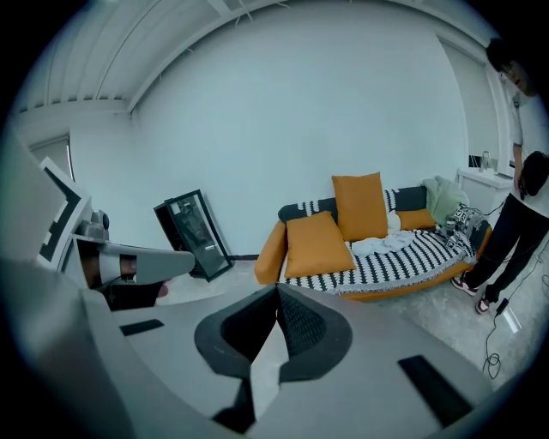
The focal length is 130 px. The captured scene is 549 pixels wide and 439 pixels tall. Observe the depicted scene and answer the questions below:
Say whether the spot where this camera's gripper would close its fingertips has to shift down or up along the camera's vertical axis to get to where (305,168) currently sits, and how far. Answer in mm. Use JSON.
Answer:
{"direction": "up", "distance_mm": 496}

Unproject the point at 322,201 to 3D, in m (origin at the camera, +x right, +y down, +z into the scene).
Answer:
(0.406, -0.170, 1.083)

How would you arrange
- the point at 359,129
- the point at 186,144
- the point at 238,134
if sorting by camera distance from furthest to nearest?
the point at 186,144 → the point at 238,134 → the point at 359,129

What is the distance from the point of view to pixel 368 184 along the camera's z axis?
84.5 centimetres

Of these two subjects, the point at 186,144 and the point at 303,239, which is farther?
the point at 186,144

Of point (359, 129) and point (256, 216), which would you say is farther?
point (256, 216)

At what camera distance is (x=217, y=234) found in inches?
57.76

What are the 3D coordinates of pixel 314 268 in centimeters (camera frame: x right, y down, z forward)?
(21.7, 27.5, 69.7)

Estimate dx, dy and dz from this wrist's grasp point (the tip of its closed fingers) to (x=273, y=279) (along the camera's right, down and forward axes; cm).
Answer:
(-1.1, 30.2, 64.0)

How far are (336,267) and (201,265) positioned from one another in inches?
56.48

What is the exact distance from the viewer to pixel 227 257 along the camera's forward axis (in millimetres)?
1586

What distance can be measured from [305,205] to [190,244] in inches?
50.43

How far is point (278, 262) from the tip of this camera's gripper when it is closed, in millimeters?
773

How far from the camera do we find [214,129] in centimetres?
104.7

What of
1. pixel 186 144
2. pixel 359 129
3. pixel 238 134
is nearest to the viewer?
pixel 359 129

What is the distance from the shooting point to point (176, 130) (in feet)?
3.67

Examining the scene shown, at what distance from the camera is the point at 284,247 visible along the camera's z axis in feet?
3.25

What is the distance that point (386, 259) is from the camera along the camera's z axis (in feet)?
2.11

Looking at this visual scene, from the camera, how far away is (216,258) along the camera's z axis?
1.52 metres

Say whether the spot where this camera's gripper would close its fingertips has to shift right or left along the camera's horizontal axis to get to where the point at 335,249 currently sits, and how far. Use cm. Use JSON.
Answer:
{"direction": "right", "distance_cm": 36.5}

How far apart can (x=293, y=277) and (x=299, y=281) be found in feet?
0.14

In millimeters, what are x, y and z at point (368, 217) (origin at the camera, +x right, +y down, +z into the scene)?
(670, -23, 828)

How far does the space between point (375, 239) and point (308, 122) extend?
101.2cm

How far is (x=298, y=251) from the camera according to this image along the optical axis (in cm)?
79.4

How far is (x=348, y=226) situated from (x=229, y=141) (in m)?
1.27

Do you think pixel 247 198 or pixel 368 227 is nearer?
pixel 368 227

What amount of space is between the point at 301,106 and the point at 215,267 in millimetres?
1934
